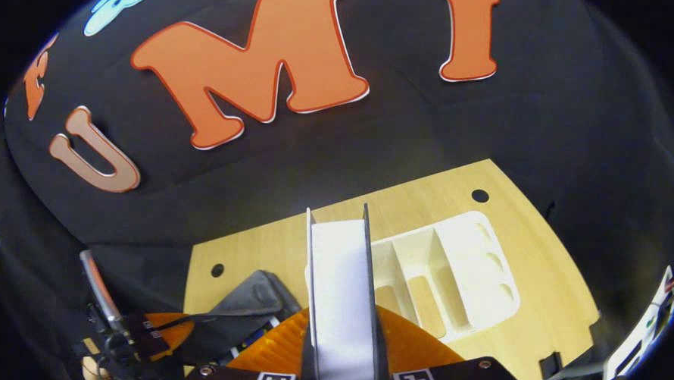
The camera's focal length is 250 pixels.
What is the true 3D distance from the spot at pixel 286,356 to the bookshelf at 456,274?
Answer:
About 14.4 inches, straight-line.
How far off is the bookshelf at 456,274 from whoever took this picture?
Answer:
14.0 inches from the camera.
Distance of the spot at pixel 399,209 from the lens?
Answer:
26.7 inches, roughly.
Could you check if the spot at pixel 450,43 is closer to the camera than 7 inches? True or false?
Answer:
false
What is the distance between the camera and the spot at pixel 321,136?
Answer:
The camera is 20.9 inches from the spot at pixel 321,136.
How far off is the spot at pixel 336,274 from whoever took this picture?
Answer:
The camera is 4.6 inches from the spot at pixel 336,274.
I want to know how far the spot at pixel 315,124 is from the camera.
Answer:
I'd estimate 19.6 inches.
